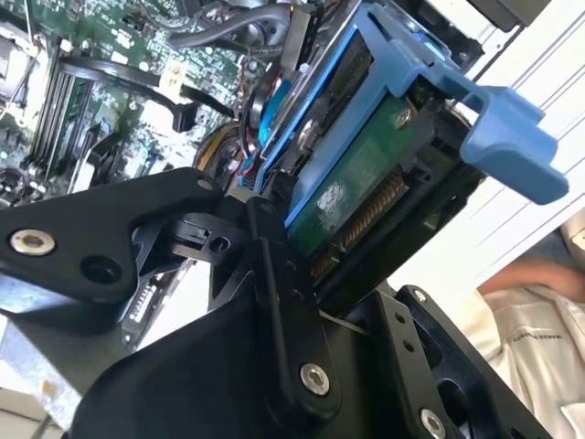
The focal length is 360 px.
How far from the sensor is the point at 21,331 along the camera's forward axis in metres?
0.060

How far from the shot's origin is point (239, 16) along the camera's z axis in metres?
0.147

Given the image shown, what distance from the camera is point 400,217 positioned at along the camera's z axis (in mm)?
87

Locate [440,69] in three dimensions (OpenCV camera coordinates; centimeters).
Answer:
(3.5, -3.5, 8.5)

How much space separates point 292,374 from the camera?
62 mm

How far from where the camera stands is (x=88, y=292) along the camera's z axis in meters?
0.061

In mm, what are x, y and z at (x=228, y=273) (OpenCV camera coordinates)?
(-19, 17, 110)

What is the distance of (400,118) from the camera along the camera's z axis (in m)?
0.093

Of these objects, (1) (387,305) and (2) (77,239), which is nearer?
(2) (77,239)

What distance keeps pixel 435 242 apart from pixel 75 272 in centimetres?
45.3

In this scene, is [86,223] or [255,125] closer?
[86,223]

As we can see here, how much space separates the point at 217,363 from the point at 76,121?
14.77 inches

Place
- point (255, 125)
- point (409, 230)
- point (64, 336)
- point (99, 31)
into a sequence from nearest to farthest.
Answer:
point (64, 336) < point (409, 230) < point (255, 125) < point (99, 31)

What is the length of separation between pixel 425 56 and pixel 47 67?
374 mm

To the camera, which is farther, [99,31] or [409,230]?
[99,31]

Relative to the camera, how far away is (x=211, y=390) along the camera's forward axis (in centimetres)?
6.0

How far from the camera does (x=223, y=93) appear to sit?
0.346 metres

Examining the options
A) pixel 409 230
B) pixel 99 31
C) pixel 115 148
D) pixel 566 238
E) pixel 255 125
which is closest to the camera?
pixel 409 230

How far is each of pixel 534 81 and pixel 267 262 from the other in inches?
14.99

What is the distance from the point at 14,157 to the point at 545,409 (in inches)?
30.48

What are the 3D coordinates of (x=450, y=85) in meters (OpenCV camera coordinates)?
(0.037, -0.031, 0.083)

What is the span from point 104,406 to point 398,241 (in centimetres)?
6.8

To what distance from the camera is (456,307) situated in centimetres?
53.7
